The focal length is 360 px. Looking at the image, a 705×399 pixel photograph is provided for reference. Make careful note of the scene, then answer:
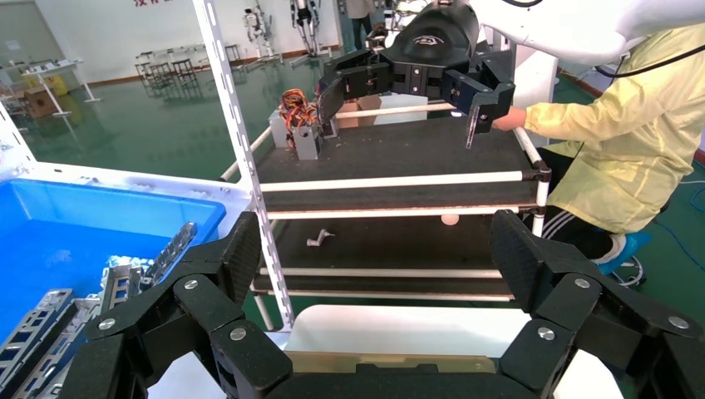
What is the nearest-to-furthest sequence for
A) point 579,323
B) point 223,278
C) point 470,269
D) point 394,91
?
point 579,323
point 223,278
point 394,91
point 470,269

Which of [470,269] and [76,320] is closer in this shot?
[76,320]

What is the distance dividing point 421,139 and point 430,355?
0.990 metres

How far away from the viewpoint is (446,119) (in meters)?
1.708

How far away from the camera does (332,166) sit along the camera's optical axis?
53.45 inches

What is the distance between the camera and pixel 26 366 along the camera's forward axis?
361 millimetres

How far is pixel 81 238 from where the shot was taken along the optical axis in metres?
0.554

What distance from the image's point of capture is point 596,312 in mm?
101

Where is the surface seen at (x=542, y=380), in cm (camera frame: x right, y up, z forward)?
(3.8, -3.5, 7.1)

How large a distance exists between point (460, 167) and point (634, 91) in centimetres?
48.4

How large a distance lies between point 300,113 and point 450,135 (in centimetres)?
62.1

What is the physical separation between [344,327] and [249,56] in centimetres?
614.3

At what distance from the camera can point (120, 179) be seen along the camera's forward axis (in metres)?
0.686

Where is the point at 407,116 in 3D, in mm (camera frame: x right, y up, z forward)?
(292, 467, 1942)

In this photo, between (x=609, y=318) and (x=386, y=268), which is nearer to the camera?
(x=609, y=318)

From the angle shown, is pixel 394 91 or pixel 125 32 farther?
pixel 125 32

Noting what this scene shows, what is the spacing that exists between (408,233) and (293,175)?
56.3cm

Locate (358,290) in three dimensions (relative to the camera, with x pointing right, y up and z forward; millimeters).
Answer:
(20, -323, 1348)

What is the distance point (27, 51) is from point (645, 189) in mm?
7158

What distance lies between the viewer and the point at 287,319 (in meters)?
0.824

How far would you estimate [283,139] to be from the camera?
5.206 feet

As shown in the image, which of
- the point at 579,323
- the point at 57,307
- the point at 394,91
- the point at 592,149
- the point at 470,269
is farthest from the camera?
the point at 470,269

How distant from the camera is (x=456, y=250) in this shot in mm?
1470
